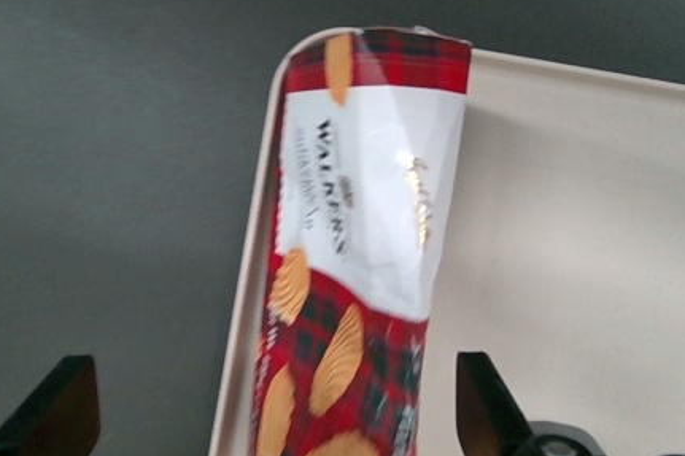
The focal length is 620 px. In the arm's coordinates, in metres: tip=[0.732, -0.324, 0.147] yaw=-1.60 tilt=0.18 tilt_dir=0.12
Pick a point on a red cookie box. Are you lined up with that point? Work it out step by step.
Red cookie box: pixel (353, 299)
Spot straight below the gripper: (294, 289)
Offset right in the picture ≈ 0.024 m
Offset up in the picture ≈ 0.005 m
Picture right, in the arm's axes = (cos(yaw), sin(yaw)) = (cos(-1.60), sin(-1.60)) = (-0.029, -1.000)
Picture up, in the arm's axes = (-sin(yaw), cos(yaw)) = (1.000, -0.029)
Move = offset right × picture right + offset up × picture up = 0.024 × (-0.029, -1.000) + 0.005 × (1.000, -0.029) = (0.004, -0.024) m
Target = tip + move = (0.732, -0.324) + (0.004, -0.024) = (0.736, -0.348) m
Distance to move = √(0.004² + (-0.024)²) = 0.024 m
Lined up (within 0.02 m)? 0.024 ≥ 0.02, so no
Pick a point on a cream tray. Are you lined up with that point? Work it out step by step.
Cream tray: pixel (630, 250)
Spot straight below the gripper: (294, 289)
Offset right in the picture ≈ 0.160 m
Offset up in the picture ≈ 0.010 m
Picture right, in the arm's axes = (cos(yaw), sin(yaw)) = (cos(-1.60), sin(-1.60)) = (-0.029, -1.000)
Picture up, in the arm's axes = (-sin(yaw), cos(yaw)) = (1.000, -0.029)
Move = offset right × picture right + offset up × picture up = 0.160 × (-0.029, -1.000) + 0.010 × (1.000, -0.029) = (0.005, -0.160) m
Target = tip + move = (0.732, -0.324) + (0.005, -0.160) = (0.737, -0.484) m
Distance to move = √(0.005² + (-0.160)²) = 0.160 m
Lined up (within 0.02 m)? 0.160 ≥ 0.02, so no
